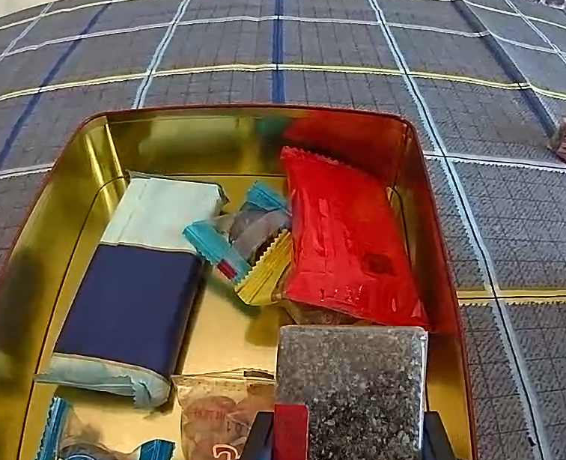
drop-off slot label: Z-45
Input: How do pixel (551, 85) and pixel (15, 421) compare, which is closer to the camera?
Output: pixel (15, 421)
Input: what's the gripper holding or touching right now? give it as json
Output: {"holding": "grey speckled rectangular block"}
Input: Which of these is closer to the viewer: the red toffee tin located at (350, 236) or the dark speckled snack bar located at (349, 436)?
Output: dark speckled snack bar
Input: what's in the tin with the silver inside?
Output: the inside is gold, and it has wrapped snacks in it
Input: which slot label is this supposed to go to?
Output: it should go to the slot labelled Z-45.
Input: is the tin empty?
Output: no, there are wrapped snacks in it
